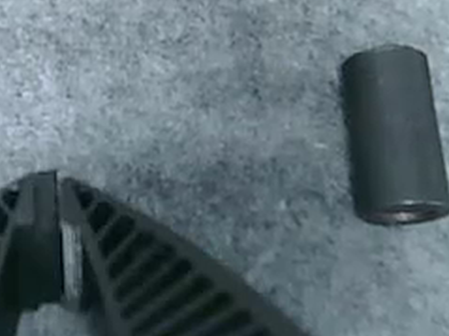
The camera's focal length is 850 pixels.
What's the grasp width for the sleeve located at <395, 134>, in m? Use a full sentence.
The span of the sleeve located at <395, 134> from edge to edge is 0.018 m.
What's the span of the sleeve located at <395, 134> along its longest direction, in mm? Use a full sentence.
The actual length of the sleeve located at <395, 134> is close to 37 mm.
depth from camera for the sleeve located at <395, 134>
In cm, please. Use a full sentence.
The sleeve located at <395, 134> sits 17.1 cm from the camera.
